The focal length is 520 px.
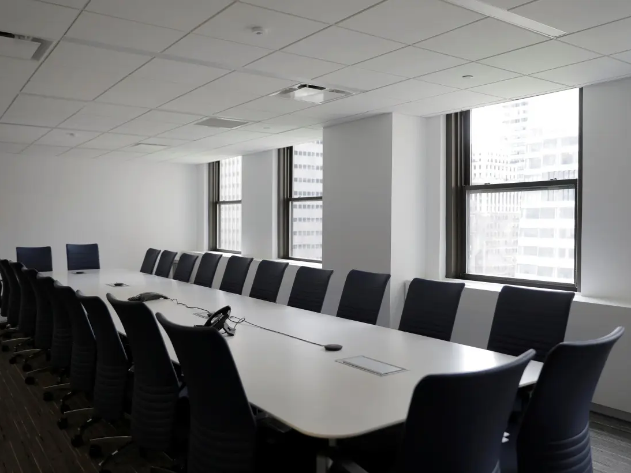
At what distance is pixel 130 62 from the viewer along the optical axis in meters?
4.19

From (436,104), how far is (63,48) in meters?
3.62

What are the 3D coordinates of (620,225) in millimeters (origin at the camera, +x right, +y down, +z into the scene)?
(2680, -94, 4606)

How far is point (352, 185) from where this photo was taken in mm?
6581

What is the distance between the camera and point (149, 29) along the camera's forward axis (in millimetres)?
3470

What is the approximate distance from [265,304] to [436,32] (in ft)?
8.96

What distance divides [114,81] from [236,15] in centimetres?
199

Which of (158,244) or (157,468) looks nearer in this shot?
(157,468)

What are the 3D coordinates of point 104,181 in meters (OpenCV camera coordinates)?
(-4.15, -1.07, 10.32)

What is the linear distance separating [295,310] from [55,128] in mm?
4660

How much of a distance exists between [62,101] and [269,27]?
3116 millimetres

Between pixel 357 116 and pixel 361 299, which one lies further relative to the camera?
pixel 357 116

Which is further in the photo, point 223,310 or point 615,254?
point 615,254

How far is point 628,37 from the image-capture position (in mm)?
3525

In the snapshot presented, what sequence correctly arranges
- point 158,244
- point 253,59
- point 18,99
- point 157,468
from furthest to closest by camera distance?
point 158,244, point 18,99, point 253,59, point 157,468

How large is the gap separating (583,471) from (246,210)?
26.5 ft

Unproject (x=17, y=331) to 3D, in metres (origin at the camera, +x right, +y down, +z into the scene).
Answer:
(-3.84, 1.22, 6.78)

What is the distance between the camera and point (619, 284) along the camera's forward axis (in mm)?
4610

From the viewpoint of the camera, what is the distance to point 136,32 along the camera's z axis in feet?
11.6

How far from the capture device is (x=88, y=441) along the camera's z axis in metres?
3.74

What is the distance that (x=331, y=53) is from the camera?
3976mm

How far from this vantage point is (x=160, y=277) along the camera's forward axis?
7.39 meters

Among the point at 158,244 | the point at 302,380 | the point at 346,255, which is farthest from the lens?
the point at 158,244
